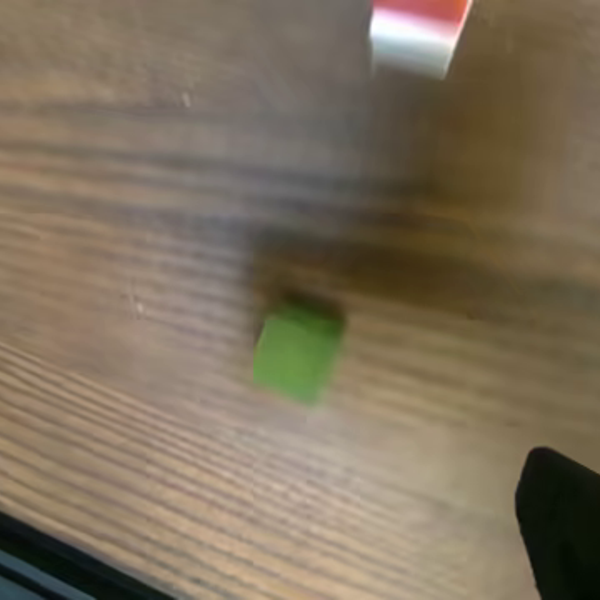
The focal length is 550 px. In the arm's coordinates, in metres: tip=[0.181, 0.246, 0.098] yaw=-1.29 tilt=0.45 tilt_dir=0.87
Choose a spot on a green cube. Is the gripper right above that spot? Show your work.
Green cube: pixel (300, 352)
Spot straight below the gripper: (326, 360)
Offset right in the picture ≈ -0.009 m
Offset up in the picture ≈ 0.002 m
Picture right, in the arm's axes = (cos(yaw), sin(yaw)) = (cos(-1.29), sin(-1.29)) = (0.277, -0.961)
Picture up, in the arm's axes = (-sin(yaw), cos(yaw)) = (0.961, 0.277)
Move = offset right × picture right + offset up × picture up = -0.009 × (0.277, -0.961) + 0.002 × (0.961, 0.277) = (-0.001, 0.009) m
Target = tip + move = (0.181, 0.246) + (-0.001, 0.009) = (0.180, 0.255) m
Length of the move = √((-0.001)² + 0.009²) = 0.009 m
Lined up (within 0.02 m)? 0.009 < 0.02, so yes
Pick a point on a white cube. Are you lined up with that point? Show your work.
White cube: pixel (410, 54)
Spot straight below the gripper: (326, 360)
Offset right in the picture ≈ 0.023 m
Offset up in the picture ≈ 0.106 m
Picture right, in the arm's axes = (cos(yaw), sin(yaw)) = (cos(-1.29), sin(-1.29)) = (0.277, -0.961)
Picture up, in the arm's axes = (-sin(yaw), cos(yaw)) = (0.961, 0.277)
Move = offset right × picture right + offset up × picture up = 0.023 × (0.277, -0.961) + 0.106 × (0.961, 0.277) = (0.108, 0.007) m
Target = tip + move = (0.181, 0.246) + (0.108, 0.007) = (0.289, 0.253) m
Length of the move = √(0.108² + 0.007²) = 0.108 m
Lined up (within 0.02 m)? 0.108 ≥ 0.02, so no
